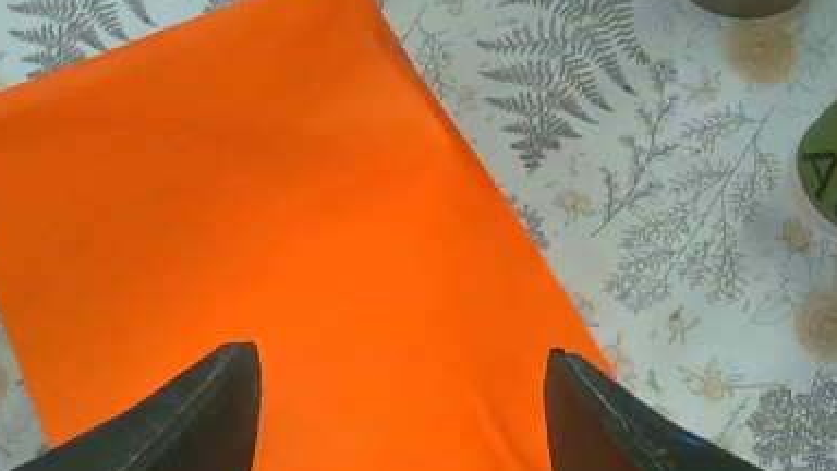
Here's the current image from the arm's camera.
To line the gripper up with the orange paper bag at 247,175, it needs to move 69 mm left.
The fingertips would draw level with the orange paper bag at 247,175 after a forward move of 184 mm.
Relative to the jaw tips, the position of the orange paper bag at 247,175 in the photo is higher.
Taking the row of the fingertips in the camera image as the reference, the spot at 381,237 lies above it.
